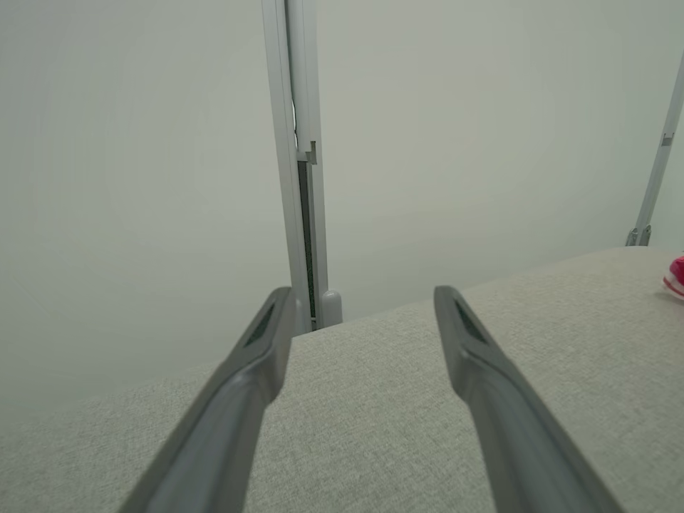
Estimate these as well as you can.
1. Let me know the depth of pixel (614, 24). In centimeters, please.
Somewhere near 71 cm.
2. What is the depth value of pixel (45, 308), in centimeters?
About 49 cm from the camera.
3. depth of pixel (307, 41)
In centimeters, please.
About 52 cm.
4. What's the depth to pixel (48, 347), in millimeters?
Roughly 509 mm from the viewpoint.
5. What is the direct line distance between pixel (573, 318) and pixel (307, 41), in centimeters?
Roughly 50 cm in a straight line.
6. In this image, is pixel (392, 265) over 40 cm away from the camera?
yep
